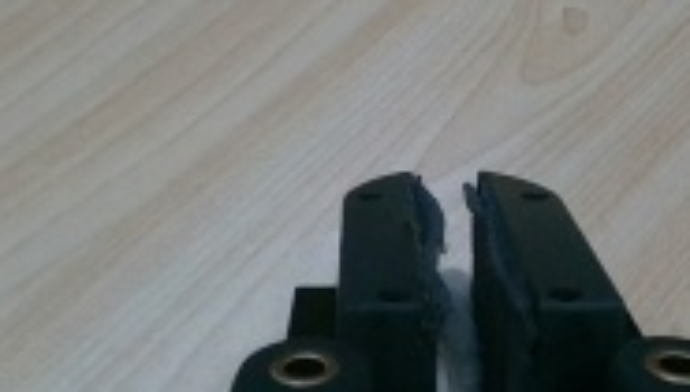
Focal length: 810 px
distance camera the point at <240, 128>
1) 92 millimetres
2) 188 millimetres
2) 188 millimetres

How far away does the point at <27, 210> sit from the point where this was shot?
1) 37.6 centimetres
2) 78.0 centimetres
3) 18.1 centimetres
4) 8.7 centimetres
3) 18.1 centimetres

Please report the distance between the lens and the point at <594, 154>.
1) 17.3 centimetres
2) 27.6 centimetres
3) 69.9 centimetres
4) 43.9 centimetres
1) 17.3 centimetres

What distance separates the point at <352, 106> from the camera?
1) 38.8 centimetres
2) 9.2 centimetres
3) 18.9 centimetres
3) 18.9 centimetres

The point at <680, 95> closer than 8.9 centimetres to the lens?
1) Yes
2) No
2) No

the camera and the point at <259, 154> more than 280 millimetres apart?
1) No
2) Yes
1) No

